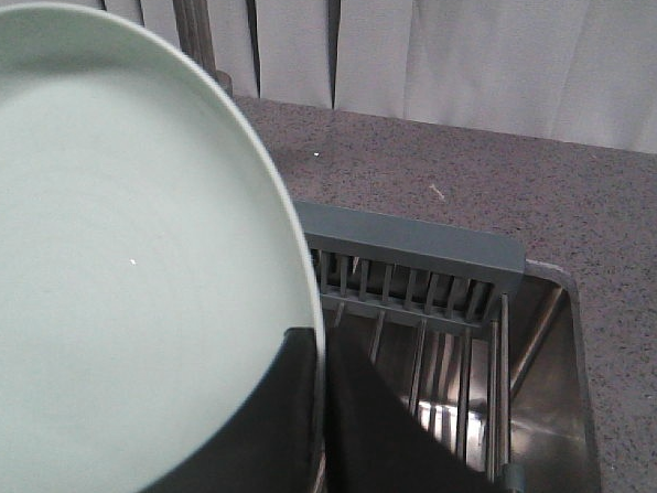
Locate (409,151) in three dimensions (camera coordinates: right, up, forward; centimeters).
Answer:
(7.6, 9.0, 51.2)

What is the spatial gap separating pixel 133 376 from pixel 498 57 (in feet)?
1.456

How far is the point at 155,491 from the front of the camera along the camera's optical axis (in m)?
0.061

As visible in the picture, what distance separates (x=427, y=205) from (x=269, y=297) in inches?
13.10

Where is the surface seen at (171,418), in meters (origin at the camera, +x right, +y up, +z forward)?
(-0.043, -0.047, 0.150)

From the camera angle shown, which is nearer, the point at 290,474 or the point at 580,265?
the point at 290,474

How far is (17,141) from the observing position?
0.164 meters

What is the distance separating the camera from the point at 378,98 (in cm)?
54.4

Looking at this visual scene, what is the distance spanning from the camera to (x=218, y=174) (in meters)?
0.148

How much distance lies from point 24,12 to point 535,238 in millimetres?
379

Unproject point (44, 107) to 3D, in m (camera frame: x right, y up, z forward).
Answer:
(-0.084, 0.041, 0.161)

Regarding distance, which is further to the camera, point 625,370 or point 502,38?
point 502,38

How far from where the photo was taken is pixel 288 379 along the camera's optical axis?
0.301ft

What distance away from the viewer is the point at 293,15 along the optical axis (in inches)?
19.71

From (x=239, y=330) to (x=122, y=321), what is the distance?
3.7cm

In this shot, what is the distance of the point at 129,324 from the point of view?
155mm

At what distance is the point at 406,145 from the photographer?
20.52 inches

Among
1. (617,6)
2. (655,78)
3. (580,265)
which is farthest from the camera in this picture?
(655,78)

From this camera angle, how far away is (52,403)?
0.529 ft

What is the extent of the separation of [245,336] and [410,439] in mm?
76

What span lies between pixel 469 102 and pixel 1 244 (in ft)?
1.485

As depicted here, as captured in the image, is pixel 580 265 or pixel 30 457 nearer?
pixel 30 457

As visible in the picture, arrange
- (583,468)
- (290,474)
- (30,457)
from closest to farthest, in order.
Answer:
(290,474)
(30,457)
(583,468)
